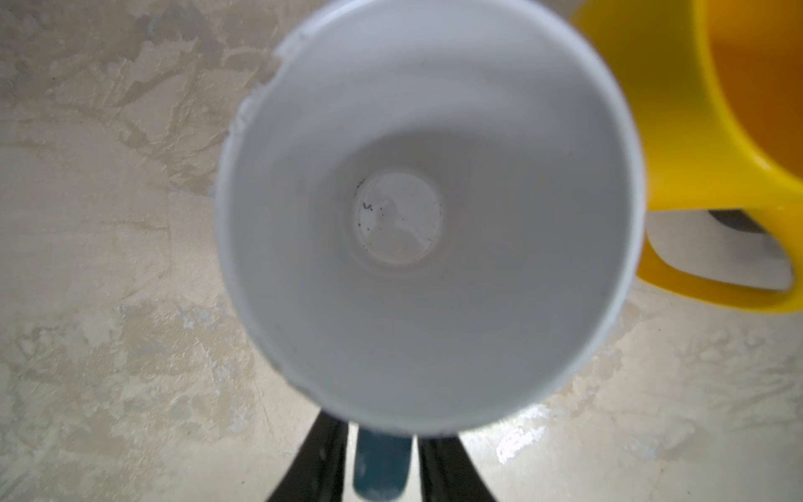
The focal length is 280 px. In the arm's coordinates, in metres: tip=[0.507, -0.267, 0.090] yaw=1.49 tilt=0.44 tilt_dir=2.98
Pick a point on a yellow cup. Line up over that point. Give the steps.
Yellow cup: at (704, 60)
Where the gripper would land: (388, 402)
Error right in the picture ≈ 0.058 m
Error up in the picture ≈ 0.084 m
Picture right, in the arm's axes = (cos(yaw), sin(yaw)) = (cos(1.49), sin(1.49)) = (0.081, 0.997)
Picture up, in the arm's axes = (-sin(yaw), cos(yaw)) = (-0.997, 0.081)
Move = error right * picture right + error up * picture up = 0.058 * (0.081, 0.997) + 0.084 * (-0.997, 0.081) = (-0.079, 0.065) m
Target = tip + move = (0.507, -0.267) + (-0.079, 0.065) = (0.428, -0.202) m
Distance to move = sqrt((-0.079)^2 + 0.065^2) = 0.102 m
Lined up before the move (within 0.02 m)? 0.102 >= 0.02, so no
